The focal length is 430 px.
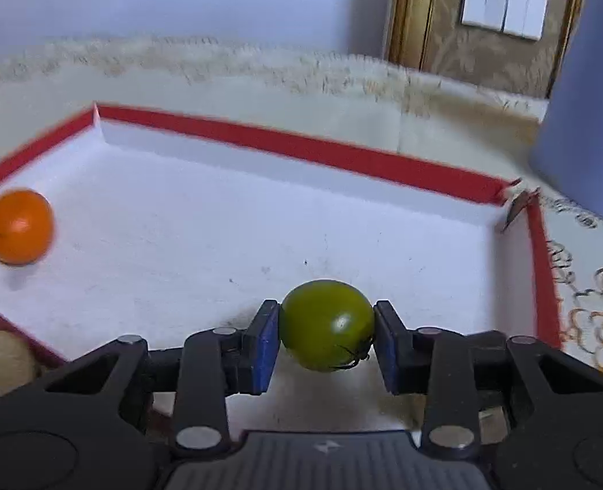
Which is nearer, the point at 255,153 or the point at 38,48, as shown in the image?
the point at 255,153

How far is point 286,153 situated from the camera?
0.880 feet

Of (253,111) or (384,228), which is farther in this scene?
(253,111)

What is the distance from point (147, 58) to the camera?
0.505 meters

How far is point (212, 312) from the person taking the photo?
0.194 metres

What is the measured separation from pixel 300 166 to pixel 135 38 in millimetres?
506

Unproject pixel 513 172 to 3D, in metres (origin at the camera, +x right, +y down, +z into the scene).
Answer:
(0.176, -0.058, 0.325)

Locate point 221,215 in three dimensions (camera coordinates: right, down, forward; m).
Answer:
(-0.047, -0.017, 0.248)

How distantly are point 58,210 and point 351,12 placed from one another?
744 mm

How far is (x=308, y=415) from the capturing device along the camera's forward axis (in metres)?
0.155

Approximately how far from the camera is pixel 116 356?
8.6 cm

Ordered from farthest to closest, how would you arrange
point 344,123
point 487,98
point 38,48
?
point 38,48 > point 487,98 > point 344,123

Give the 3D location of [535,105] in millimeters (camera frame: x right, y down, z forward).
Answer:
(303, -177, 478)

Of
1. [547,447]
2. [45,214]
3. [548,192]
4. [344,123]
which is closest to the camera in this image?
[547,447]

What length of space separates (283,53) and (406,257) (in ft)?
1.378

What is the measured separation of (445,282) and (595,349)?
0.300 ft

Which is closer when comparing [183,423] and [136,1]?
[183,423]

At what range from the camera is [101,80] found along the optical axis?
438 mm

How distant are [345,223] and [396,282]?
52 millimetres

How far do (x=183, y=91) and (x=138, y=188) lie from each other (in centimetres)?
18.7

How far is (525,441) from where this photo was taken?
2.07 inches

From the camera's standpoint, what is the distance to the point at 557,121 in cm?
30.0

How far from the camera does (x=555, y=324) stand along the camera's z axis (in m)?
0.152
